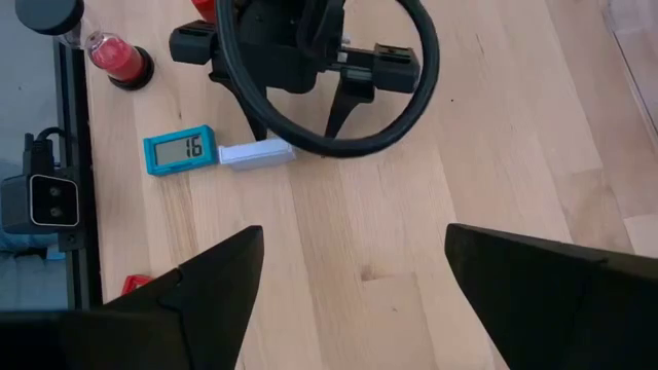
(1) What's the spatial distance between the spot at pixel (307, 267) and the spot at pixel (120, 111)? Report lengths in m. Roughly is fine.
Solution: 0.24 m or so.
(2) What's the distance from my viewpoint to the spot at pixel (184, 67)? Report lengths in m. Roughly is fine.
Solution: I'd say 0.34 m.
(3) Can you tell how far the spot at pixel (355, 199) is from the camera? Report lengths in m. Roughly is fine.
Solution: About 0.31 m from the camera.
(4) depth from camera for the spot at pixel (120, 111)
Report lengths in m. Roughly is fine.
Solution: The camera is 0.33 m from the spot at pixel (120, 111).
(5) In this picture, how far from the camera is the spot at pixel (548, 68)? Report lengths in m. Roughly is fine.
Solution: I'd estimate 0.32 m.
